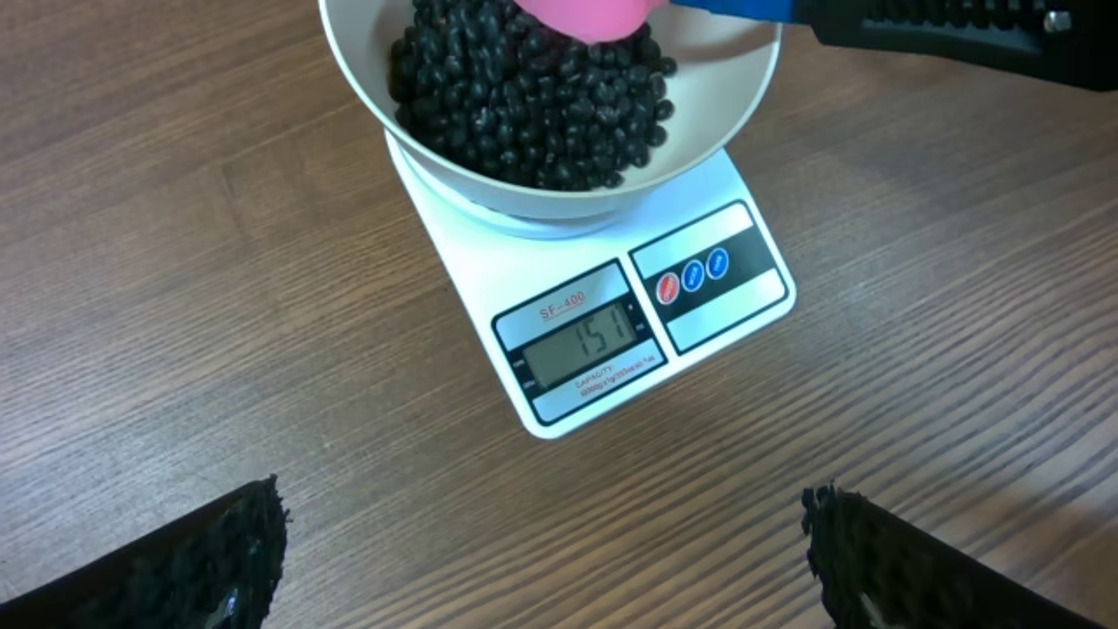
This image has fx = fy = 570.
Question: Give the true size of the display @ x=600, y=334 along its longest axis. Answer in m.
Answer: 0.051

